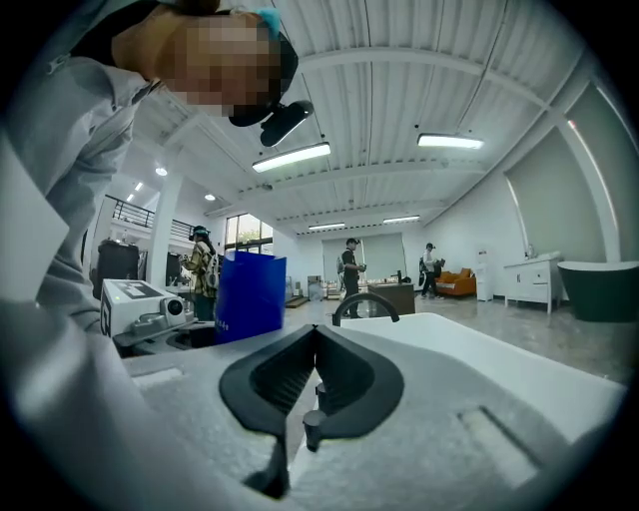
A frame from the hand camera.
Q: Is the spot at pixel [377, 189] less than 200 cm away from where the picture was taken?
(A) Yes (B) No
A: B
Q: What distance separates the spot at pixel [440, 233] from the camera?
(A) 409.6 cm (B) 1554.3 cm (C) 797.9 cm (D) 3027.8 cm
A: A
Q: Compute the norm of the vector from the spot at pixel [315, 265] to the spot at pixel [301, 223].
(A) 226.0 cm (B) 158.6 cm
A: B
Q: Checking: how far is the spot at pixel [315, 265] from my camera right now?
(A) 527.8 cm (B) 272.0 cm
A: A
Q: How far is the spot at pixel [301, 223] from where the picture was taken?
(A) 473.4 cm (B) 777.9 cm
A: A
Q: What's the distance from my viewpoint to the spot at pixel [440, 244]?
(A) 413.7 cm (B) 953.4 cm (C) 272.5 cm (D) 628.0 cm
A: A
